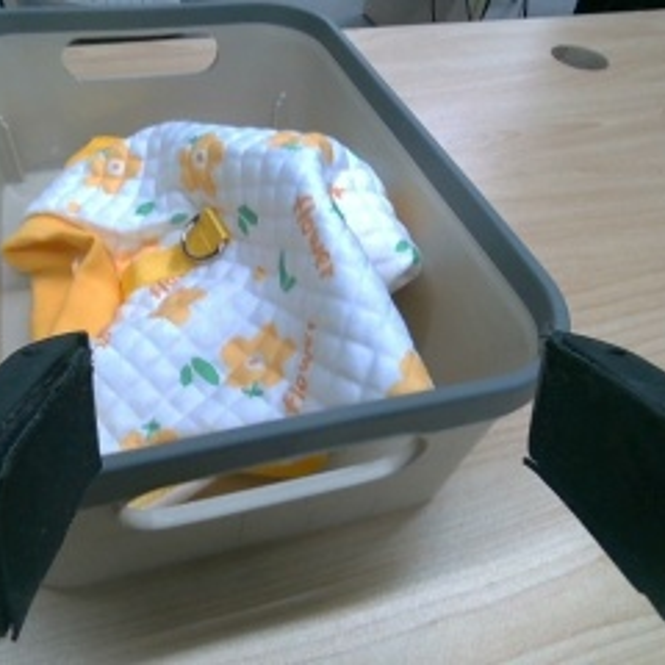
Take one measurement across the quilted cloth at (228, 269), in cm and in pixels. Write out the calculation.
Physical size: about 15.9 cm
Edge pixels: (35, 309), (407, 233)
Apparent size = sqrt((407 - 35)^2 + (309 - 233)^2) = 380 px
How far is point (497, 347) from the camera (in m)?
0.206
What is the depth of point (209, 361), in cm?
21.7
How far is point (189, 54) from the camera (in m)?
0.474
